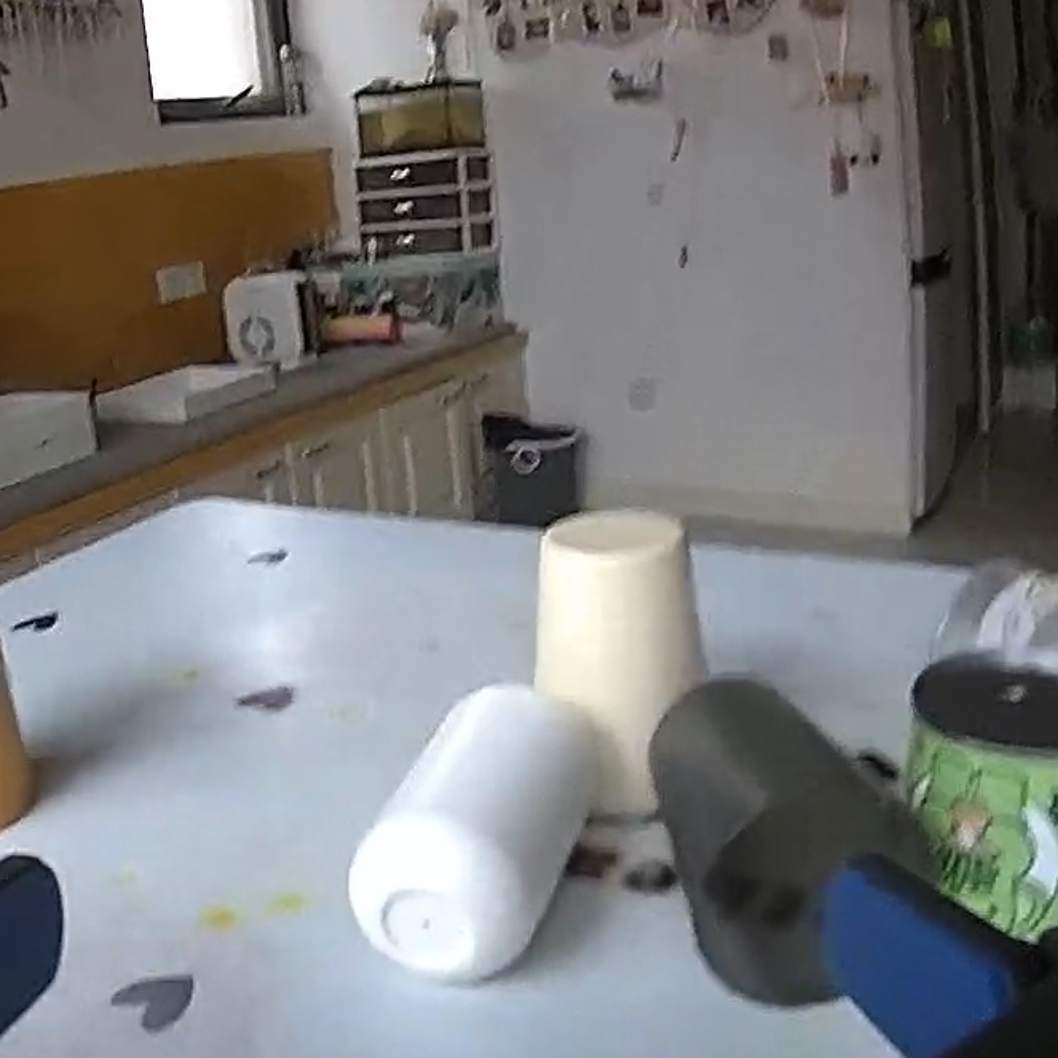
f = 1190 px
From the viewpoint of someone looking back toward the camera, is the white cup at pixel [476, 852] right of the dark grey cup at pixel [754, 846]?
Yes
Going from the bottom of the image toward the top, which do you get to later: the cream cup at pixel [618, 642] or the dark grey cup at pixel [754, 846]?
The cream cup
